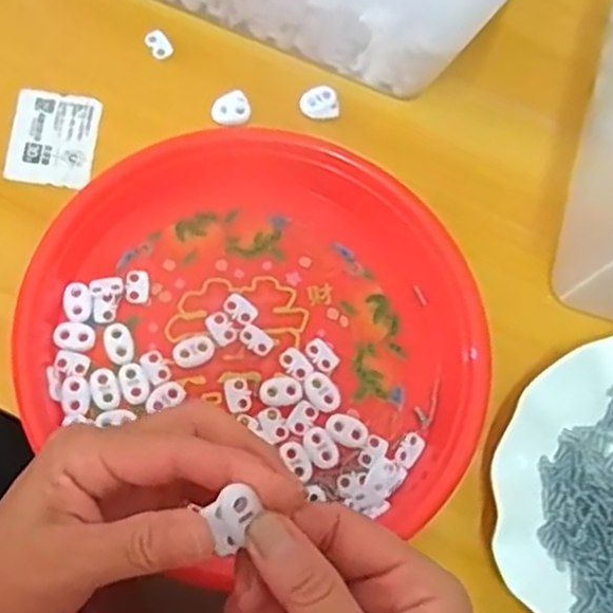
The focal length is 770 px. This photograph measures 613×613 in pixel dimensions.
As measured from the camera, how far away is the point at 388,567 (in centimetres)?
26.2

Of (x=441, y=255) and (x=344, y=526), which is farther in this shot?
(x=441, y=255)

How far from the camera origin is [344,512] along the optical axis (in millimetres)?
273

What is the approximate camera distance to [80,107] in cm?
45.2

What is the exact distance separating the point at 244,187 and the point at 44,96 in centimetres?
13.1

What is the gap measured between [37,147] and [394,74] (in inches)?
8.28

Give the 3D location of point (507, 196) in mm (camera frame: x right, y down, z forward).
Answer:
(113, -62, 491)

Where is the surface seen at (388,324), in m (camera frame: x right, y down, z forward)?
(0.042, 0.012, 0.442)

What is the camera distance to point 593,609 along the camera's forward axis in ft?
1.321

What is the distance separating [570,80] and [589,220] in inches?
3.89

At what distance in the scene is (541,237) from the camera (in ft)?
1.574

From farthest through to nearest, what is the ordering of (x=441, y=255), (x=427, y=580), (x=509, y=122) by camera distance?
1. (x=509, y=122)
2. (x=441, y=255)
3. (x=427, y=580)

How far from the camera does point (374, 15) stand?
1.462 feet

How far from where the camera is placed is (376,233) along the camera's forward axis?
0.454 metres

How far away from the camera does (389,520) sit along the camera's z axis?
39.6cm

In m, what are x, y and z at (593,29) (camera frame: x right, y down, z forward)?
(0.168, -0.165, 0.531)

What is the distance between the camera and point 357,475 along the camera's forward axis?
41.0 cm

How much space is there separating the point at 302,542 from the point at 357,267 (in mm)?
227

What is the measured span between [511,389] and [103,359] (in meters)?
0.221

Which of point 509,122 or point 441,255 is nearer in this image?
point 441,255

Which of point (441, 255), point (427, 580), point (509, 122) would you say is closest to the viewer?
point (427, 580)

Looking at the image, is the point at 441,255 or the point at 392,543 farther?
the point at 441,255

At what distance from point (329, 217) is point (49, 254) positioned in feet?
0.523
